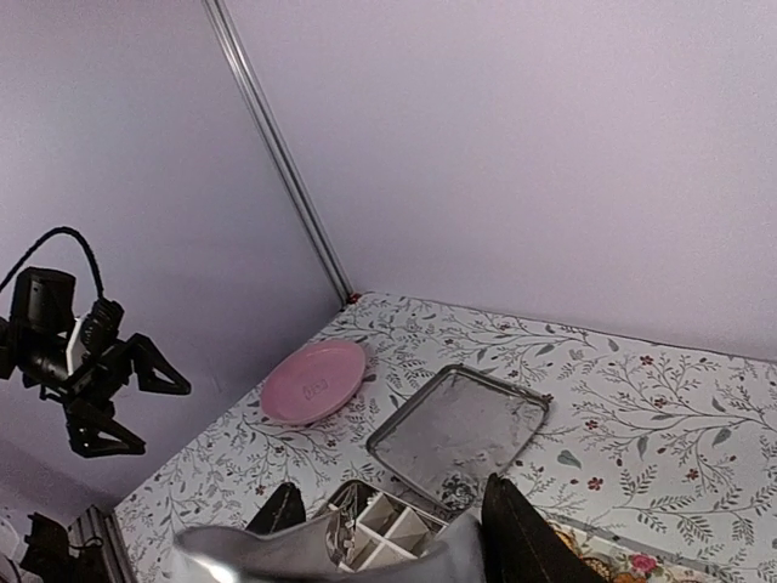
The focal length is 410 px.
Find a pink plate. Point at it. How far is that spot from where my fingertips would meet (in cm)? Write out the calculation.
Where the fingertips would meet: pixel (395, 501), depth ≈ 9.3 cm
Pink plate: pixel (319, 377), depth ≈ 70.4 cm
Ahead = object depth - fingertip depth = 70.4 - 9.3 = 61.1 cm
Right of the fingertips ≈ -12.3 cm
Down from the fingertips ≈ 10.0 cm
Straight-line distance = √(ahead² + right² + down²) = √(61.1² + (-12.3)² + 10.0²) = 63.1 cm
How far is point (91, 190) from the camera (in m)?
0.56
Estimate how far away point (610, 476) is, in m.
0.36
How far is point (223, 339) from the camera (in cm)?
77.5
